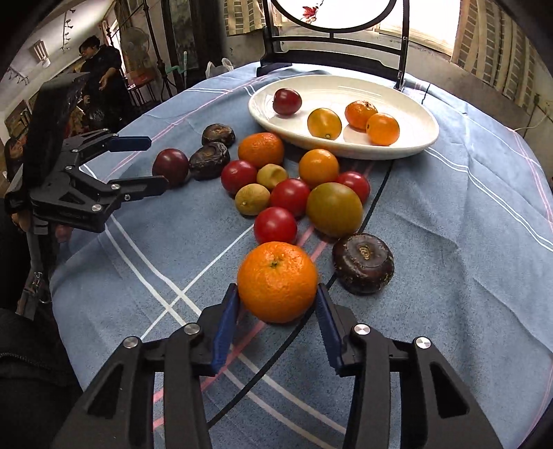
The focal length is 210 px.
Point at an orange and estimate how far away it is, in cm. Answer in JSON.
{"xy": [277, 282], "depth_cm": 10.0}
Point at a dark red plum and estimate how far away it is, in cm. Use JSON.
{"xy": [169, 166], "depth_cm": 18.3}
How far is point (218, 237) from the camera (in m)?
0.161
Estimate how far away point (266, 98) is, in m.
0.267
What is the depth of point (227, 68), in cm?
95.6
